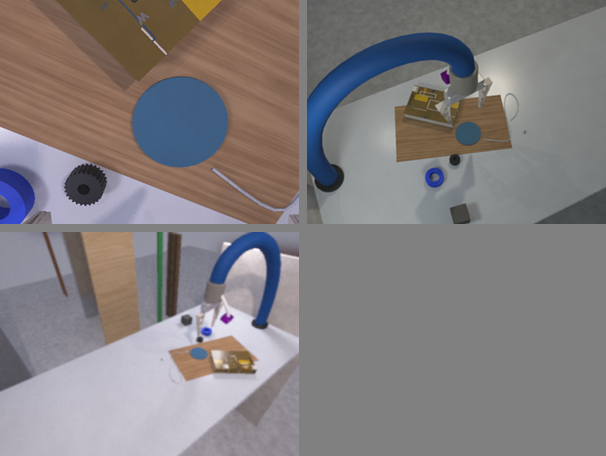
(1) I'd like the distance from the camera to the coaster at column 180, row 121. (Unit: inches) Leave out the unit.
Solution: 9.6
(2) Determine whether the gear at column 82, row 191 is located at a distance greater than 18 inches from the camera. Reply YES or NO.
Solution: NO.
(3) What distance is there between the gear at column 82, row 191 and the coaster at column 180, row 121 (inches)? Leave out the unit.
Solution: 4.6
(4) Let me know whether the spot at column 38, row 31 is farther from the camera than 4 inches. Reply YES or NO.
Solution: YES.
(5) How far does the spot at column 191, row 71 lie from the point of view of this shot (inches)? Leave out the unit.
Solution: 9.1
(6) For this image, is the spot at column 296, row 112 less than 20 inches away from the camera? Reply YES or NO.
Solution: YES.
